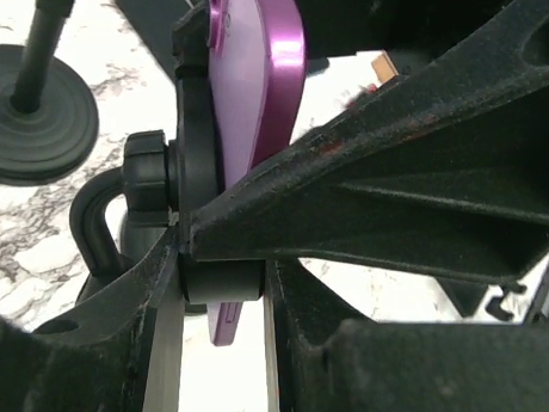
what is distance of pixel column 544, row 99 to the camera Estimated at 8.7 cm.
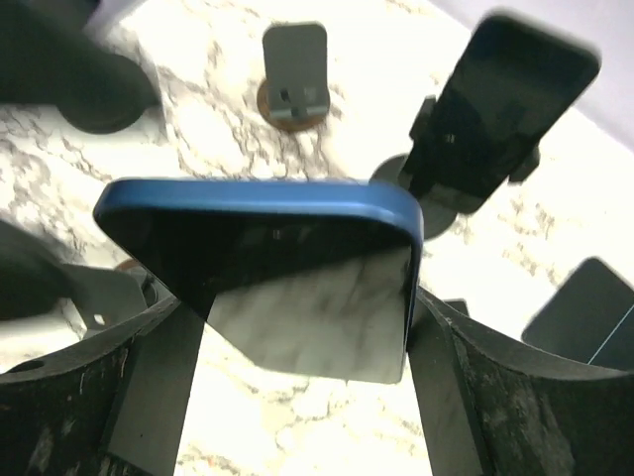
what is distance of pixel column 585, row 293 to the camera Estimated at 45.8 cm.
